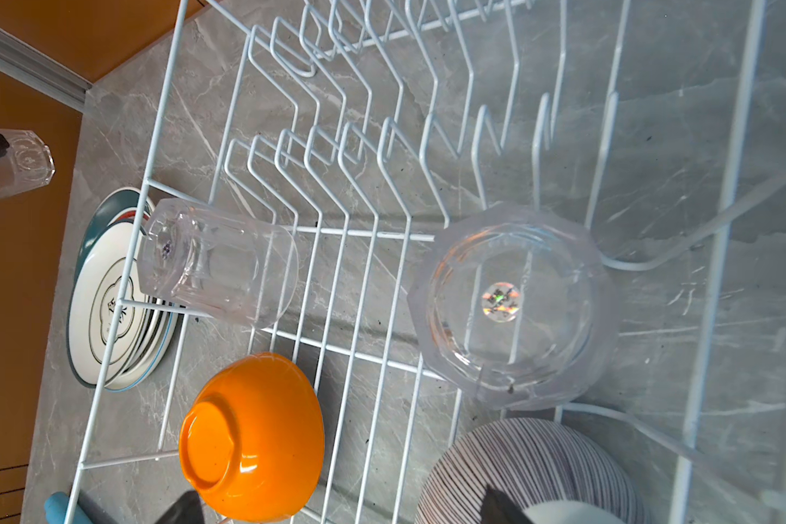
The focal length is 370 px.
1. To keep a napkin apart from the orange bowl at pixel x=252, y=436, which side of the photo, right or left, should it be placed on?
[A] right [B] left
A
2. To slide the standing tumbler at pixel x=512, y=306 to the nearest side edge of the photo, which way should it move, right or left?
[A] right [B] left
A
